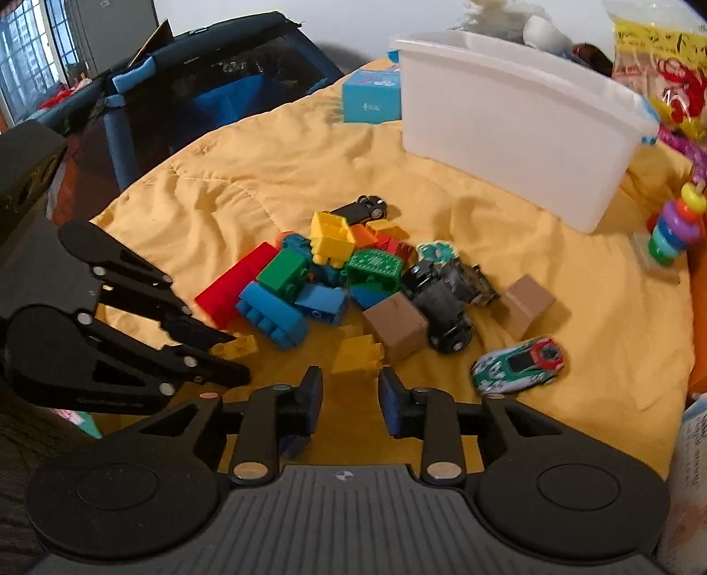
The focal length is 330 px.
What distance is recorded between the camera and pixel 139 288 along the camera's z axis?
0.515ft

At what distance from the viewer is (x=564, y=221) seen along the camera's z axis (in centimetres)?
25.7

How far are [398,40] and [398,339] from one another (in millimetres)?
263

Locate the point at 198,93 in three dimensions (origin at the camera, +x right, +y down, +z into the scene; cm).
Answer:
(-35.3, -47.3, 60.3)

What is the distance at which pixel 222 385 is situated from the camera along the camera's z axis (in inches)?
7.00

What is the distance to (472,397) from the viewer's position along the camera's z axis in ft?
0.567

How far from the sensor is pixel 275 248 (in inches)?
9.12

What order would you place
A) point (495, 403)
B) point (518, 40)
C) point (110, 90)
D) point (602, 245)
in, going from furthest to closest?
point (518, 40) → point (110, 90) → point (602, 245) → point (495, 403)

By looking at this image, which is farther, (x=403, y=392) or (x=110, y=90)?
(x=110, y=90)

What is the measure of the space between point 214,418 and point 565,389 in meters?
0.193

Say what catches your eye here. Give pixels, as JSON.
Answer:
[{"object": "yellow block", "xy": [357, 354]}]

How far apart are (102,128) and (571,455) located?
2.040 feet

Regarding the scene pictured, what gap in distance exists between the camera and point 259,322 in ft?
0.656

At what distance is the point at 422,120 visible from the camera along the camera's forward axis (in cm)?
29.4

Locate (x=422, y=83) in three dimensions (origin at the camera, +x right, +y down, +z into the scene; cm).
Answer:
(6.8, -20.2, 25.9)

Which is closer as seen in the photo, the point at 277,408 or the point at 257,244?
the point at 277,408

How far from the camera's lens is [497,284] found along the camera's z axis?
222 millimetres

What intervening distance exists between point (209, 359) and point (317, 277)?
0.092 metres
